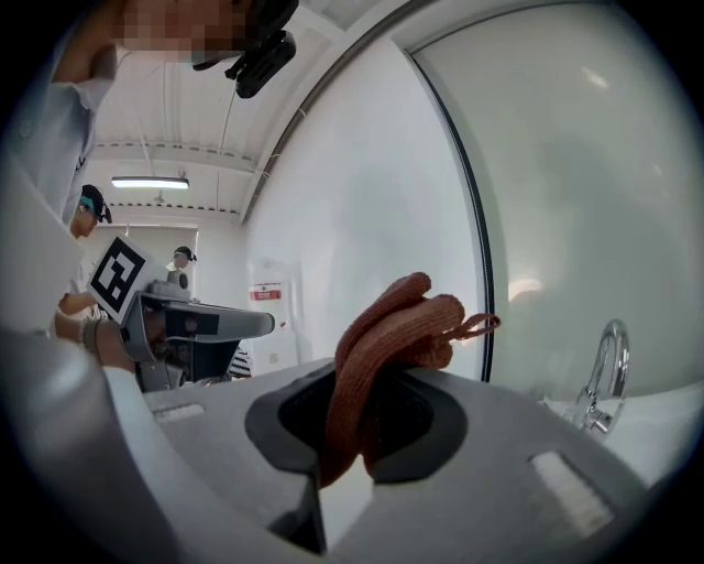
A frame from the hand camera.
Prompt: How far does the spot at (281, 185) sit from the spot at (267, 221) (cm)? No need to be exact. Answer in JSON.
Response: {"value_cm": 51}

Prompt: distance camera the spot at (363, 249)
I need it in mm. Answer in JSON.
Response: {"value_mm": 642}

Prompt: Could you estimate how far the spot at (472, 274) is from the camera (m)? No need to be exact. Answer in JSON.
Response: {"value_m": 0.36}

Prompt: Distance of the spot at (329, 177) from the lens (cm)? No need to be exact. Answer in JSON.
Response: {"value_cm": 86}

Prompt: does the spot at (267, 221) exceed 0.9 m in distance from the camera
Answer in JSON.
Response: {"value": true}

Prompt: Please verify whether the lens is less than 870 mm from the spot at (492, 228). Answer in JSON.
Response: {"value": true}

